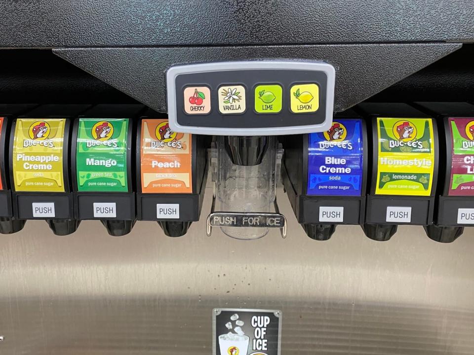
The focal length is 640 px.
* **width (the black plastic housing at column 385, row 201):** 0.08 m
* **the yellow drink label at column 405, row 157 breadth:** 0.07 m
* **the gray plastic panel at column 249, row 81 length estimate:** 0.18 m
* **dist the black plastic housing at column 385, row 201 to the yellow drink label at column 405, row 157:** 0.06 m
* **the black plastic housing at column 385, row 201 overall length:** 0.17 m
